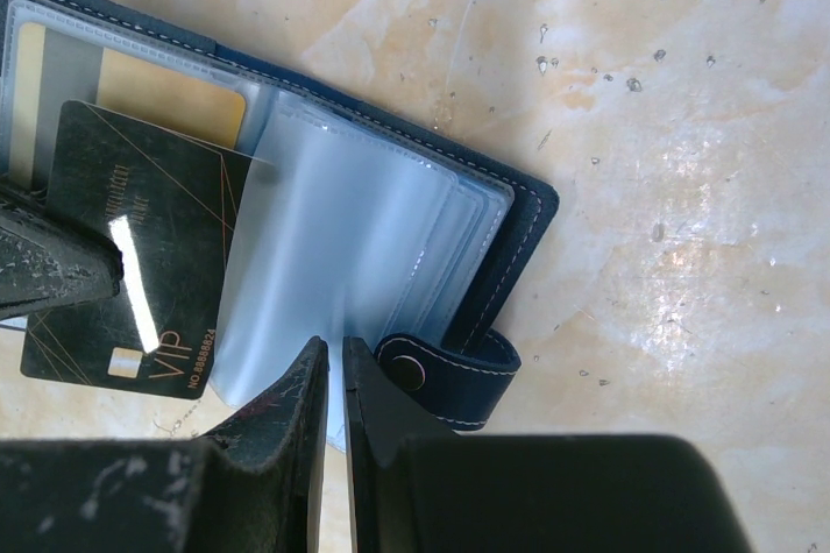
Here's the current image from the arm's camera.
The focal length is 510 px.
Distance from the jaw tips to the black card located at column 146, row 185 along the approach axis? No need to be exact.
2 centimeters.
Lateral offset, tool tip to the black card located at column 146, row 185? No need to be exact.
Left 5 centimeters.
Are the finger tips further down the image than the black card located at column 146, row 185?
Yes.
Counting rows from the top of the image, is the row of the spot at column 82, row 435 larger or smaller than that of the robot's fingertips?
Larger.
